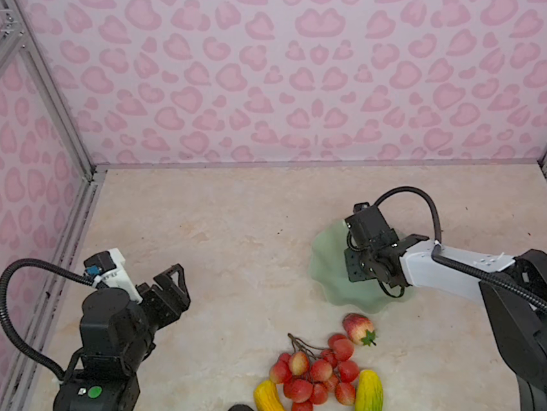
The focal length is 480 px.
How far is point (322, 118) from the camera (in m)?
1.166
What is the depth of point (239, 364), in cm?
90.3
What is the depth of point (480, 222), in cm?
112.8
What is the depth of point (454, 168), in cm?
123.9
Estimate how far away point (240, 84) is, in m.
1.090
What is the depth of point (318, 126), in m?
1.180
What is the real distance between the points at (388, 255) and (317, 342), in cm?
27.9
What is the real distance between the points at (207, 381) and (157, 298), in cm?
27.2
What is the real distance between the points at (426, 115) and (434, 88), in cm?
7.8
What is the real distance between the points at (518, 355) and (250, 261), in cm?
61.5
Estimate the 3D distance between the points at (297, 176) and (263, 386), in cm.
54.3
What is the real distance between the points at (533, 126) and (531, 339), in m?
0.820
